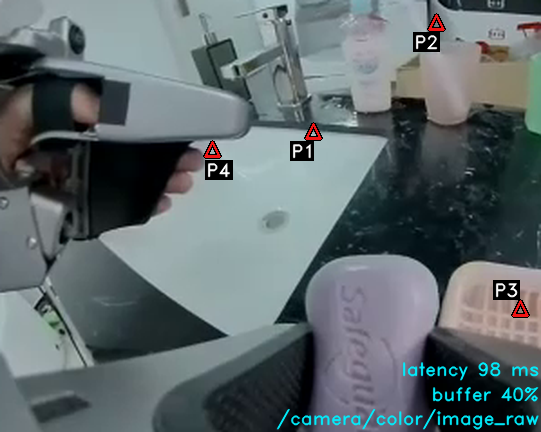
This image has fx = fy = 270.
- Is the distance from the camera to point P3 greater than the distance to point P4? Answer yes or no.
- no
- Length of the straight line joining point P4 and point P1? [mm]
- Point P4 and point P1 are 278 mm apart.
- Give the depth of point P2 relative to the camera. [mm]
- From where the picture was taken, point P2 is about 837 mm away.
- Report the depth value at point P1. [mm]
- Point P1 sits 419 mm from the camera.
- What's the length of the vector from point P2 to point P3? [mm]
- The straight-line distance between point P2 and point P3 is 1256 mm.
